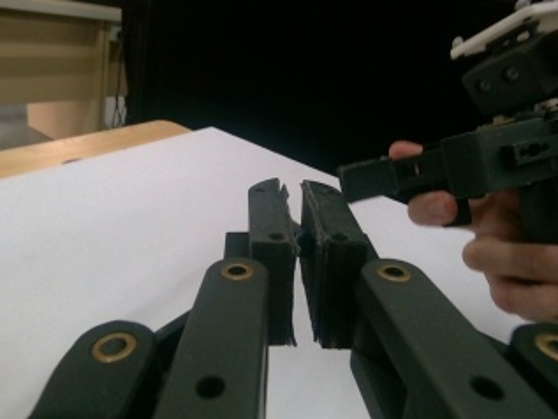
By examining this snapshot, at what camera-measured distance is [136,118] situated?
1492 millimetres

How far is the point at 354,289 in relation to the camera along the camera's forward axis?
8.0cm

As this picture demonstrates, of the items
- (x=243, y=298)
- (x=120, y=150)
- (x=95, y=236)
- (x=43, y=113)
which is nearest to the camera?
(x=243, y=298)

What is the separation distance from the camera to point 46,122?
6.445ft

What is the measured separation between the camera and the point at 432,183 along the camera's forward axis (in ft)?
0.730

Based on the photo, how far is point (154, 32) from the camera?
138.6 centimetres

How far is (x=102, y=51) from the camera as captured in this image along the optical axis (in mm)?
1653

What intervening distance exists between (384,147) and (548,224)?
0.759m

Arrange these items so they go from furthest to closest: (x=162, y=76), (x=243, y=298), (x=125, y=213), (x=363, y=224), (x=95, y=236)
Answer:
(x=162, y=76), (x=363, y=224), (x=125, y=213), (x=95, y=236), (x=243, y=298)

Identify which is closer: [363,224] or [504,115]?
[504,115]

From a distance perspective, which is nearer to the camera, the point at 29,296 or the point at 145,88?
the point at 29,296

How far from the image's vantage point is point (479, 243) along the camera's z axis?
22.4 centimetres

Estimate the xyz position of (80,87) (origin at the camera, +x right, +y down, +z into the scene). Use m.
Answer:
(-0.912, -0.562, 1.675)

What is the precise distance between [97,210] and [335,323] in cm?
32.0

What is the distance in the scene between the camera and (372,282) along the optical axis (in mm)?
71

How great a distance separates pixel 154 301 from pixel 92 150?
1.039 feet

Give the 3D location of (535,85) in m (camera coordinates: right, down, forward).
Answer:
(0.132, -0.064, 0.205)

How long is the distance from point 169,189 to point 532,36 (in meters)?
0.338

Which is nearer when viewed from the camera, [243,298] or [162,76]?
[243,298]

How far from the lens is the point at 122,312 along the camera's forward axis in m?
0.251

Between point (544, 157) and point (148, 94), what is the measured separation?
150.3 cm

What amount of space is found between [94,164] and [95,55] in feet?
5.017

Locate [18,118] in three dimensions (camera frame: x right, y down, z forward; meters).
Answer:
(-1.514, -0.528, 2.093)
